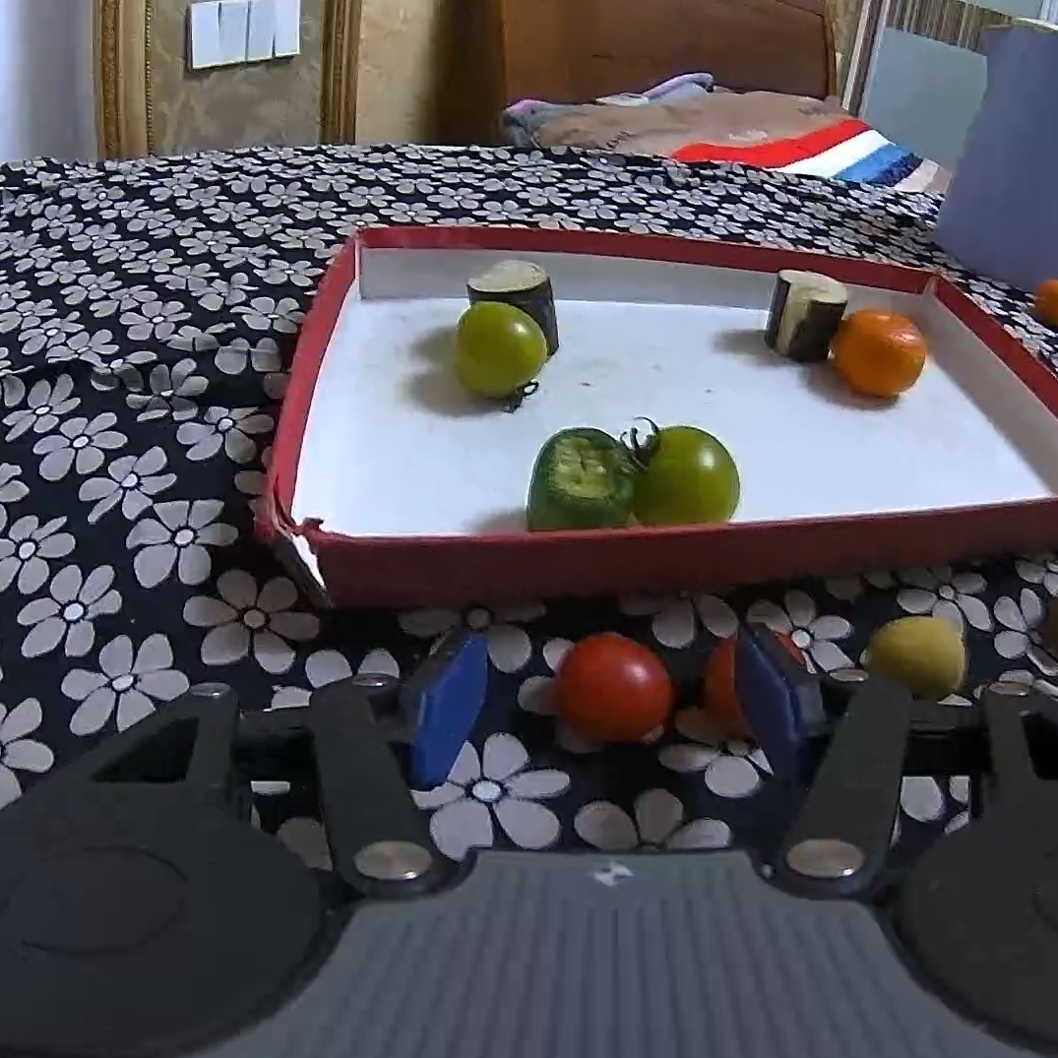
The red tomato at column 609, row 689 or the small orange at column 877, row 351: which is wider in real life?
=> The small orange.
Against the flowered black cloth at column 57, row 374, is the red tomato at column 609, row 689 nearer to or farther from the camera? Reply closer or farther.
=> Closer.
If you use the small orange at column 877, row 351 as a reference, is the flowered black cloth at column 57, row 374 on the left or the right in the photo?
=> Left.
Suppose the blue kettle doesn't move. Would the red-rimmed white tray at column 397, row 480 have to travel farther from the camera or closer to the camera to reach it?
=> Farther.
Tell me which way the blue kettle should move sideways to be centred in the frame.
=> Left.
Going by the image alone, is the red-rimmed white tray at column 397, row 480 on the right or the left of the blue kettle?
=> Left.
